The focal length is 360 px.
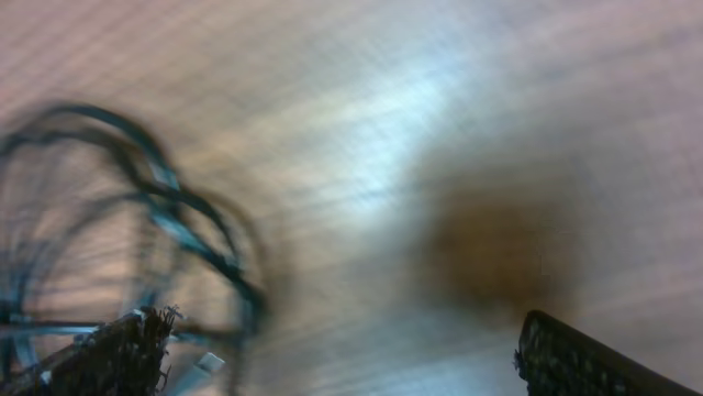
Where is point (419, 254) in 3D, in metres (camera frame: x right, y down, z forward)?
(0.023, 0.019, 0.117)

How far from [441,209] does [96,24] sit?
156mm

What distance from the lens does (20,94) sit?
6.22 inches

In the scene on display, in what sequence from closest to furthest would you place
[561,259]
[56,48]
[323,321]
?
[561,259]
[323,321]
[56,48]

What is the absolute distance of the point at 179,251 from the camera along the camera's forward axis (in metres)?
0.141

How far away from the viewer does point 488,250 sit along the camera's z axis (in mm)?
111

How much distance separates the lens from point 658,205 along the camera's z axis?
0.099 metres

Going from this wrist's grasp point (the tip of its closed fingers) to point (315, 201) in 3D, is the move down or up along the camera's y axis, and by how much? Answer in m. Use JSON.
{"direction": "up", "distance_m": 0.033}

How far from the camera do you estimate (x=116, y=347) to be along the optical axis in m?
0.072

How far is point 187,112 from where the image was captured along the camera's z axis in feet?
0.448

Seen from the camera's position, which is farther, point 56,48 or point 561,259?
point 56,48

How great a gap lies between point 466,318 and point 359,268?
3.8cm

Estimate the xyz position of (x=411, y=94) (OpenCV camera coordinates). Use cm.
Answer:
(2.0, -3.3, 11.5)

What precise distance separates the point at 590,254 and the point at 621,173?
0.082ft

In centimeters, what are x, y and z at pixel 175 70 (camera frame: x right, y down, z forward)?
(-6.7, -4.8, 13.7)

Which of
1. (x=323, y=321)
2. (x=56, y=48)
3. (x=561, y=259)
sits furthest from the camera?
(x=56, y=48)

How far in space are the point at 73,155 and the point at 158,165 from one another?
0.148 feet

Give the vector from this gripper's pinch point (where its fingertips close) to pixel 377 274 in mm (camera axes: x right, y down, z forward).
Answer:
(10, -8, 26)

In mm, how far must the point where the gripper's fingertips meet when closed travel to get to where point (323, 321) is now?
34

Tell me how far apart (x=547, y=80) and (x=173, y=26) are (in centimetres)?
13.4

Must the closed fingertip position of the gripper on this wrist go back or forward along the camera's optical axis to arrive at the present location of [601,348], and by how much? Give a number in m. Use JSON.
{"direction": "back", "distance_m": 0.025}

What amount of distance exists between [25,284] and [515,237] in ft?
0.687

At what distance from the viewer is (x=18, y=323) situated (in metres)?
0.165

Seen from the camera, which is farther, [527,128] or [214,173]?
[214,173]

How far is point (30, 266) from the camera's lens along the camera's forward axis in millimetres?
162

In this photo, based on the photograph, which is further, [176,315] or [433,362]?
[176,315]

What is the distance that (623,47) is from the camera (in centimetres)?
10.0
